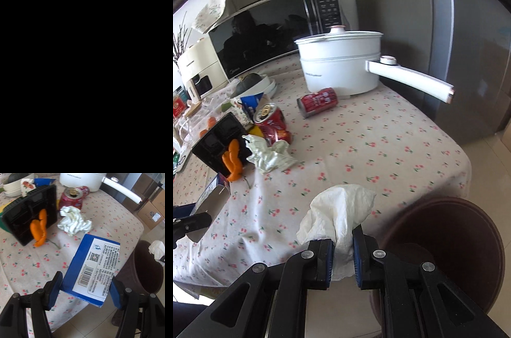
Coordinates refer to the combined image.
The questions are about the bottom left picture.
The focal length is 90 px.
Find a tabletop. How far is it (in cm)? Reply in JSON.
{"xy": [14, 263], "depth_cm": 15.8}
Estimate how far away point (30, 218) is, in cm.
15.0
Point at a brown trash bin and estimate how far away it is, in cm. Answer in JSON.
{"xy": [146, 269], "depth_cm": 43.0}
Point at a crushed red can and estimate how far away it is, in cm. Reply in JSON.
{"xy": [72, 198], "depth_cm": 17.9}
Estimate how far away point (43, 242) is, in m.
0.184
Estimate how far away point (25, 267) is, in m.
0.164
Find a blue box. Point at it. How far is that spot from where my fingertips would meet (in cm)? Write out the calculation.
Where the fingertips would meet: at (83, 273), depth ≈ 13.1 cm
Blue box: at (93, 266), depth ≈ 11.4 cm
Forward = object depth - fingertip depth = 11.4 - 13.1 = -1.7 cm
Right of the fingertips ≈ 1.3 cm
Down from the fingertips ≈ -1.4 cm
Straight-line distance = √(forward² + right² + down²) = √((-1.7)² + 1.3² + (-1.4)²) = 2.6 cm
